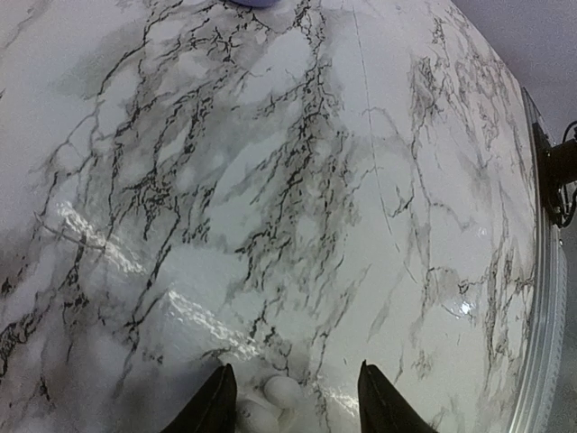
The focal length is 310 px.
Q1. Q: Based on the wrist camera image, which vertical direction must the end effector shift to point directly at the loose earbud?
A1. down

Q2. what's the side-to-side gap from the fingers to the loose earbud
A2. 0.5 cm to the left

